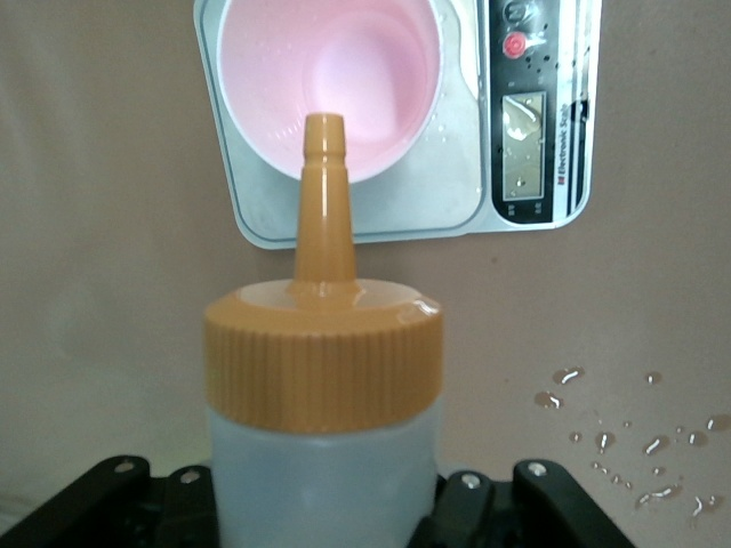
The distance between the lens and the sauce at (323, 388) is 7.3cm.
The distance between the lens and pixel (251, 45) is 15.9cm.
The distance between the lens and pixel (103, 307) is 34.7cm.
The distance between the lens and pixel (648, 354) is 28.2cm.
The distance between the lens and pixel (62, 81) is 28.8cm.
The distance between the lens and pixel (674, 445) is 30.1cm.
